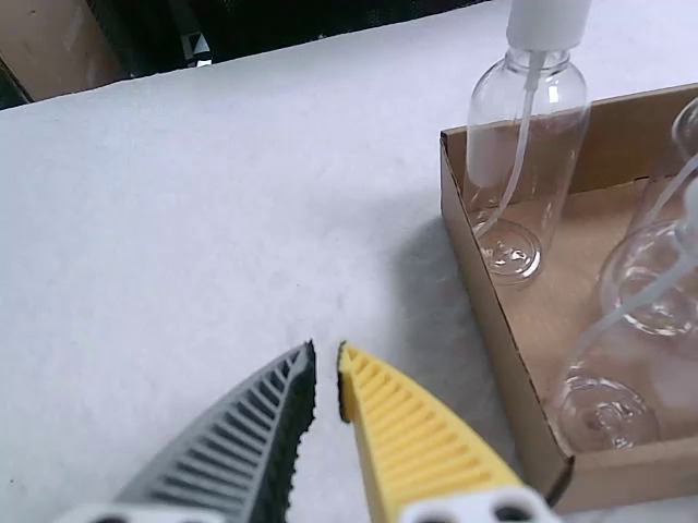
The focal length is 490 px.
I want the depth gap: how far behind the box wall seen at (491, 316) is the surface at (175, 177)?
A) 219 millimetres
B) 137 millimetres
B

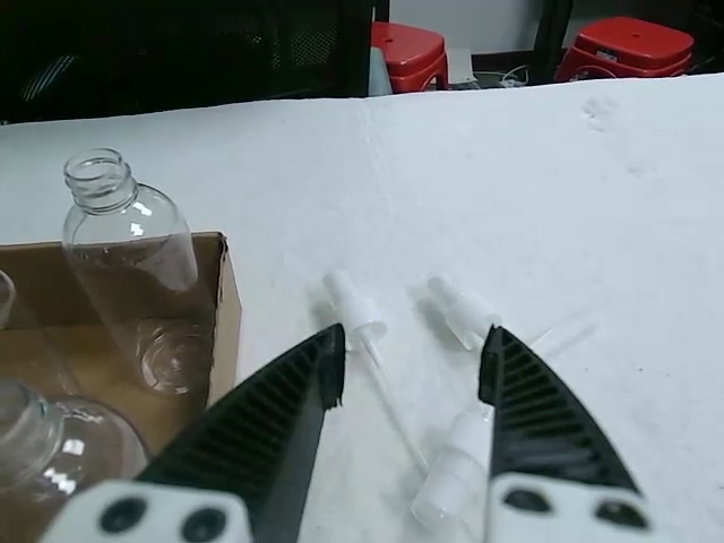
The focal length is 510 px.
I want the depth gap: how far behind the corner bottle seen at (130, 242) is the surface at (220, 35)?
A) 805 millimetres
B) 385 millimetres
B

